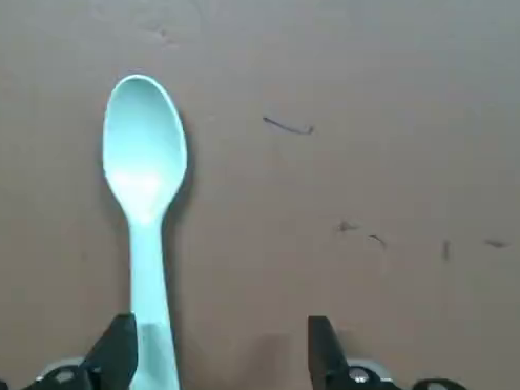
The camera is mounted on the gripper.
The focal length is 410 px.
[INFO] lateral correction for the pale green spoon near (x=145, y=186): Left by 3.0 cm
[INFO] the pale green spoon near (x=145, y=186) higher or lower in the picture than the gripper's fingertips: Higher
